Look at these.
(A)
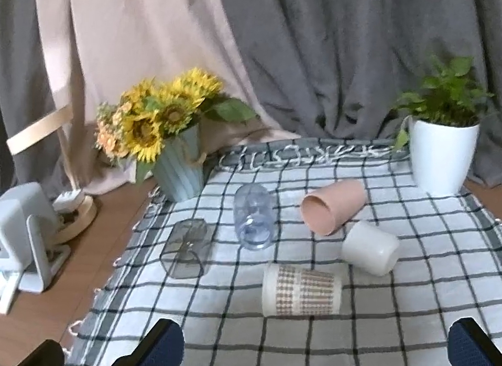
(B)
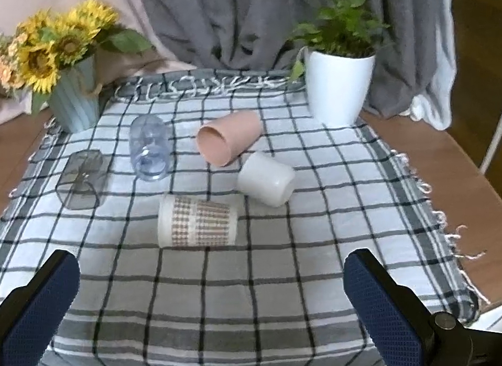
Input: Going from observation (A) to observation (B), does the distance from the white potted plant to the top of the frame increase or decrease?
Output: Decrease.
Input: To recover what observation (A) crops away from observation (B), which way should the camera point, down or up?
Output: Down.
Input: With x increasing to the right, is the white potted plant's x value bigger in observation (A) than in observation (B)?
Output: Yes.
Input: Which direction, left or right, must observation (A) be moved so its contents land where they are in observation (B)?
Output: Left.
